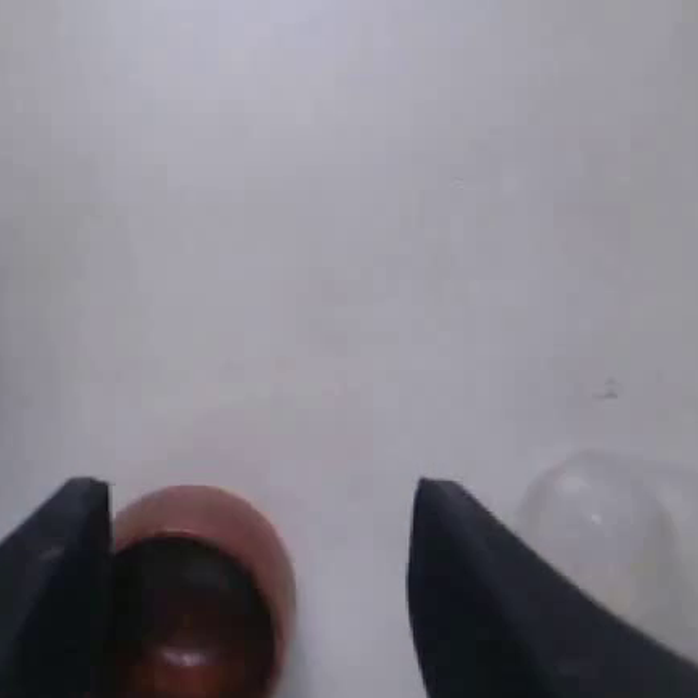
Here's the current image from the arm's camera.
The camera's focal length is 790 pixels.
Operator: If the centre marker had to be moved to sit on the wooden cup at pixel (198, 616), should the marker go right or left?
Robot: Left.
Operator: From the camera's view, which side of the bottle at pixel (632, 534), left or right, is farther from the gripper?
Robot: Right.
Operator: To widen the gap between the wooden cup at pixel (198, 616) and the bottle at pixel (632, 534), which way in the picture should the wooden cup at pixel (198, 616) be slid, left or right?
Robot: Left.
